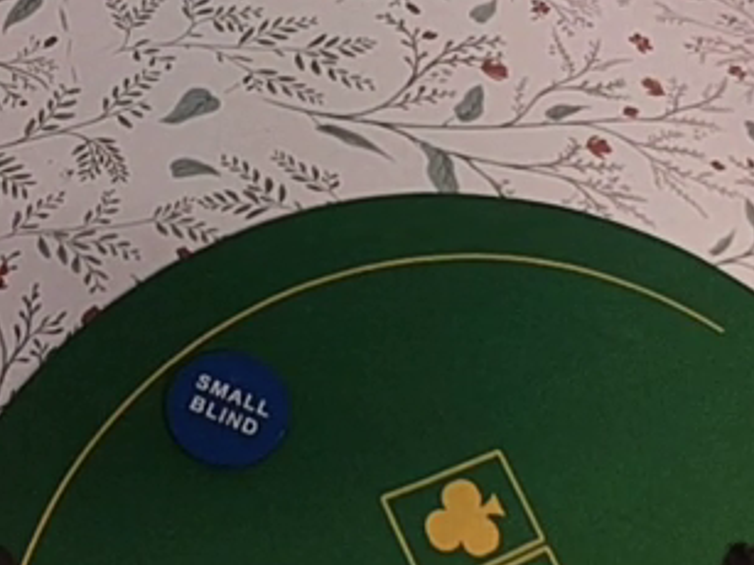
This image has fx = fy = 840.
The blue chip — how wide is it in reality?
1.9 in
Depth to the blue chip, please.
12.6 in
